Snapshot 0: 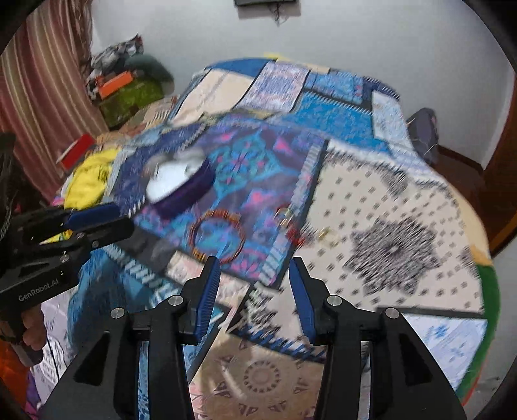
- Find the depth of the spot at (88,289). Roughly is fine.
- around 0.17 meters
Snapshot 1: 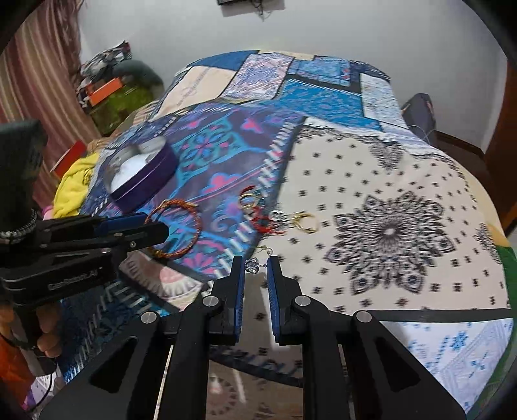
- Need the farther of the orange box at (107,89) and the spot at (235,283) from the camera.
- the orange box at (107,89)
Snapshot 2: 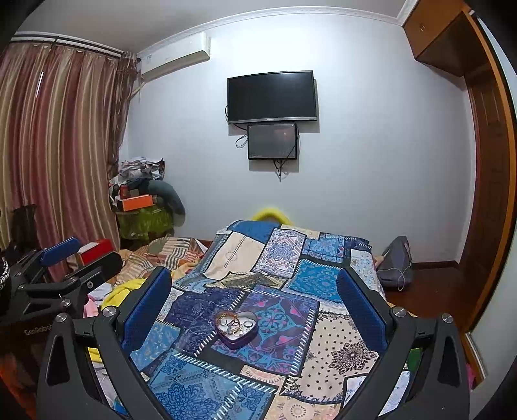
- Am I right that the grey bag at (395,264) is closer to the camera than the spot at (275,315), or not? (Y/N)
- N
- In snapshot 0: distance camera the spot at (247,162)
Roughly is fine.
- around 0.26 meters
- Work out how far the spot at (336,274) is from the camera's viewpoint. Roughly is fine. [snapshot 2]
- around 0.73 meters
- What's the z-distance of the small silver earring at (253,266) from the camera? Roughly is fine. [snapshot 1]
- around 0.14 meters
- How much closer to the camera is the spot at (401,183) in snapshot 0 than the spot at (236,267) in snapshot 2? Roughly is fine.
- 0.58 meters
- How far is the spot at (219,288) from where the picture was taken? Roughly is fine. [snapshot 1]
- around 0.09 meters
